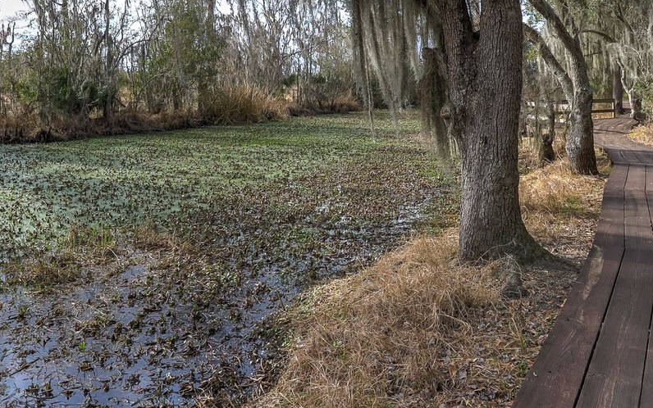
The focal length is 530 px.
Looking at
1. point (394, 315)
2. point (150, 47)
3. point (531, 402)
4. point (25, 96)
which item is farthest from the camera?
point (150, 47)

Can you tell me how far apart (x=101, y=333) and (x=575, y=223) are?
4327 mm

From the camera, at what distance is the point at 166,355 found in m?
3.19

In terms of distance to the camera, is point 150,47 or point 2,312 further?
point 150,47

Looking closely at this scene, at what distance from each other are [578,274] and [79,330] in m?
3.21

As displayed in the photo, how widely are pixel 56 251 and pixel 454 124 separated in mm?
3616

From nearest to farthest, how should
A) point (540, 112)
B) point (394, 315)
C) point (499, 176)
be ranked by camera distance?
1. point (394, 315)
2. point (499, 176)
3. point (540, 112)

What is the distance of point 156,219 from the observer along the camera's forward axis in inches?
231

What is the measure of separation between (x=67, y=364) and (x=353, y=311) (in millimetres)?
1680

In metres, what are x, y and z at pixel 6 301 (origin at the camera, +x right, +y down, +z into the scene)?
(-2.31, 0.68, 3.77)

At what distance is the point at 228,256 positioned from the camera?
4.80m

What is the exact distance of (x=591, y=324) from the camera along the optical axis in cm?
292

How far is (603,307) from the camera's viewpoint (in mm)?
3125

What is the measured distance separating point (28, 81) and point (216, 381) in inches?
559

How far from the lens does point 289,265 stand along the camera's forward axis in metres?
4.65

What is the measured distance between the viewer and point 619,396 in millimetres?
2316

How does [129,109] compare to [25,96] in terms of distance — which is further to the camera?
[129,109]

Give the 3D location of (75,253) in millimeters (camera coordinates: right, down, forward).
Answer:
(-2273, 420, 4697)

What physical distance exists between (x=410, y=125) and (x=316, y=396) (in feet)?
51.6

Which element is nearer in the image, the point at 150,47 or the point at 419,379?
the point at 419,379

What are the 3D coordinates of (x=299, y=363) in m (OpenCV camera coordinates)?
(-0.16, 0.78, 2.89)

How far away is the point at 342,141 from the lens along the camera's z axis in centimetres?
1379

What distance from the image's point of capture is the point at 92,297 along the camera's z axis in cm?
390
